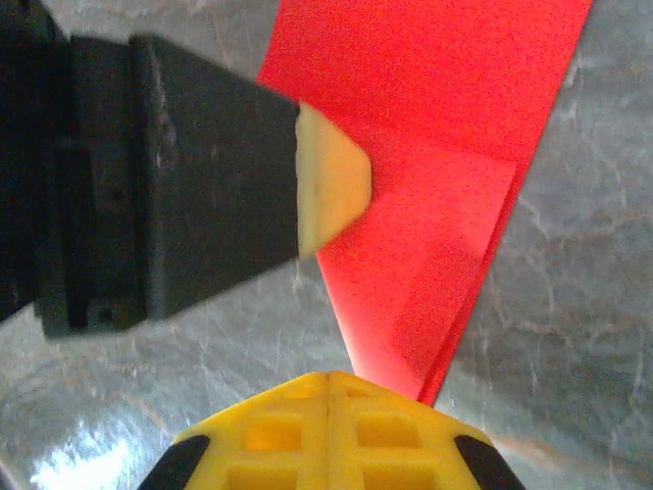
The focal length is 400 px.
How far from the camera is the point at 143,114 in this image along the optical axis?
79 millimetres

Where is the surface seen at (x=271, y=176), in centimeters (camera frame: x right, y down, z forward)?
(-1.3, -1.5, 8.8)

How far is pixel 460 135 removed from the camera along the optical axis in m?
0.109

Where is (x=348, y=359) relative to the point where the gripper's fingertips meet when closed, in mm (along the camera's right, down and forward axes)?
(5, 3, 36)

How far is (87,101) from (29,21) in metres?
0.015

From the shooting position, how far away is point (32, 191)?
2.90 inches

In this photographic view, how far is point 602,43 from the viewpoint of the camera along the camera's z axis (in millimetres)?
93

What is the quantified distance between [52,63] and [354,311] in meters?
0.097

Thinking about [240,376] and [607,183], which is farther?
[240,376]

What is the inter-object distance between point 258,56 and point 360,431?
0.428 feet

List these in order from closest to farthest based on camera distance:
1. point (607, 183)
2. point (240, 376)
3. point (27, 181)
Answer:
point (27, 181) < point (607, 183) < point (240, 376)

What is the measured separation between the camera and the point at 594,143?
9.4 centimetres

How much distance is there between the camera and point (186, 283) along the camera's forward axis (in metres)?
0.084

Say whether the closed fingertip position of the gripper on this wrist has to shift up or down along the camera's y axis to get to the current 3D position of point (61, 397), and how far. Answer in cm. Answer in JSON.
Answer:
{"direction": "down", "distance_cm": 5.4}

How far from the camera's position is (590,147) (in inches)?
3.71

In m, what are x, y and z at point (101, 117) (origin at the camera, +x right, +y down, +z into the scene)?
(-0.046, -0.025, 0.079)

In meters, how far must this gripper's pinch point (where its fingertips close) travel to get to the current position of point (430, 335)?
0.035

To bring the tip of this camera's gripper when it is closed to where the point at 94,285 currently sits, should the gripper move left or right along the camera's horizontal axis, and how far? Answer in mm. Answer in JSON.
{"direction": "left", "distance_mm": 51}

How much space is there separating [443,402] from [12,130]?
118 millimetres

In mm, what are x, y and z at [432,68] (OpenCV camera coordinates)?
(29, -49, 113)

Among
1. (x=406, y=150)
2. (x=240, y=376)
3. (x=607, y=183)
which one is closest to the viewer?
(x=607, y=183)

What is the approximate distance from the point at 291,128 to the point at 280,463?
2.59 inches

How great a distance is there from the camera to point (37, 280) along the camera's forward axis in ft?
0.260

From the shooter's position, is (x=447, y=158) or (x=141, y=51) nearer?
(x=141, y=51)

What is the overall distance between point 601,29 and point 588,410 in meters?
0.091

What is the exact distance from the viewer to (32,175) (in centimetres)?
7.4

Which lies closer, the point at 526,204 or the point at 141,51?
the point at 141,51
